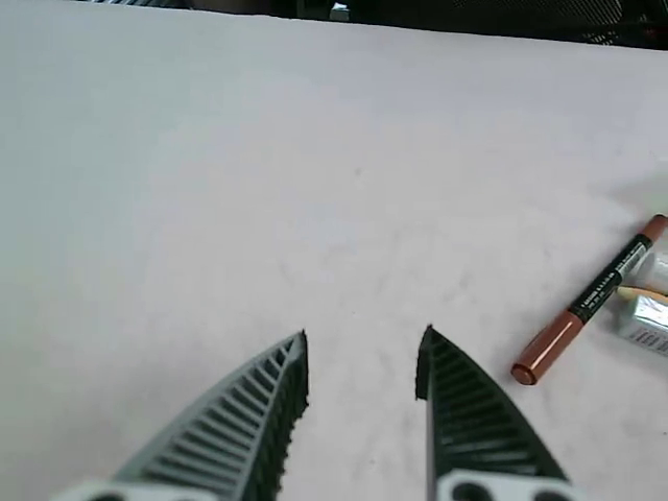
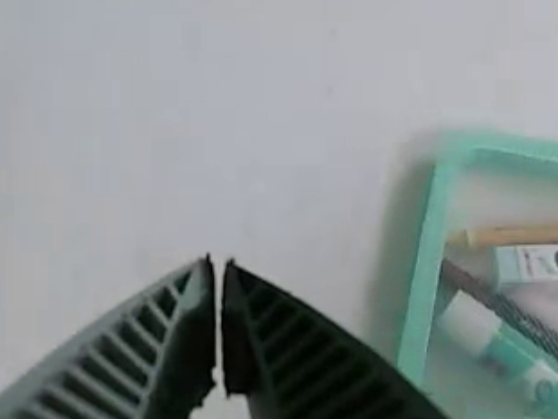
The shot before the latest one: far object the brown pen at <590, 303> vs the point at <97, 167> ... point at <97, 167>
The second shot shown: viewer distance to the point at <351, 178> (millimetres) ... 368
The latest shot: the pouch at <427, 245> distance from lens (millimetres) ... 349
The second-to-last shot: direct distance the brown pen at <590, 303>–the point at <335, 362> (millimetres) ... 121
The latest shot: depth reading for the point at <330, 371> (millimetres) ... 108
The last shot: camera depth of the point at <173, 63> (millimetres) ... 381
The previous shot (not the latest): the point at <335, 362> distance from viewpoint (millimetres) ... 209
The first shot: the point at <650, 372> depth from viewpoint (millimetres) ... 210
